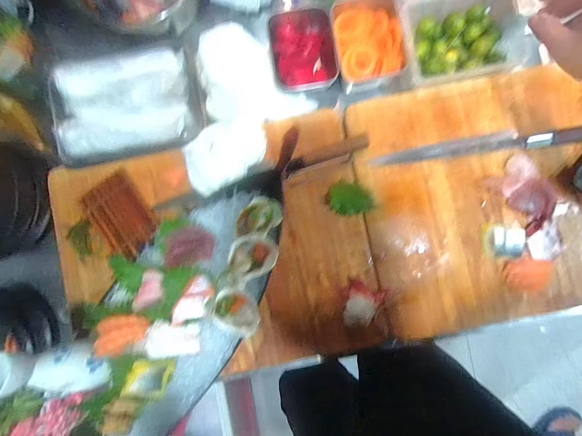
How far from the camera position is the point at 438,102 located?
0.457 metres

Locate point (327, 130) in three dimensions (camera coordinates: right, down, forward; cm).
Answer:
(5.7, -13.7, 45.9)

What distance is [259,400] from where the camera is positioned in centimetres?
128.0

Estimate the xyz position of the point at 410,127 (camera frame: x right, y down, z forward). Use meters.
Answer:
(0.189, -0.142, 0.456)

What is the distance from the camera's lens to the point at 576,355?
3.788 feet

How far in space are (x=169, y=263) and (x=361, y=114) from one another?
35.6cm

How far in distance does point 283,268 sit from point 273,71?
1.077 ft

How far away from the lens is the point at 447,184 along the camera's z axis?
1.476 ft

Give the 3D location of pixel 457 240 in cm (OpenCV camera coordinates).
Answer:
(25.7, 3.5, 44.6)

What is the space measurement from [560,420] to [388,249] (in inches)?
55.10

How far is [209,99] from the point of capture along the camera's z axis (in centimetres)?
49.3

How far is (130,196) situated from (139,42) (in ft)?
0.846

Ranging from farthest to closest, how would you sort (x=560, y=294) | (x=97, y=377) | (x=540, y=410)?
(x=540, y=410)
(x=560, y=294)
(x=97, y=377)

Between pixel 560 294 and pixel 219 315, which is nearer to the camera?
pixel 219 315

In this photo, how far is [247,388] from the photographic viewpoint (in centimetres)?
112.8

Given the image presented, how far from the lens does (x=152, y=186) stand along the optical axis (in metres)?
0.475

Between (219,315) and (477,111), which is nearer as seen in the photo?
(219,315)

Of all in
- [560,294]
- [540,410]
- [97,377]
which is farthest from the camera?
[540,410]

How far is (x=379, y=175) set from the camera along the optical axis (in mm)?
453

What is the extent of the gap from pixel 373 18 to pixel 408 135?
200mm

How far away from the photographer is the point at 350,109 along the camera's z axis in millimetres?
460

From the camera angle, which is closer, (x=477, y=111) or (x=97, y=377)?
(x=97, y=377)

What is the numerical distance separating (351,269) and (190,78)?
1.340 ft
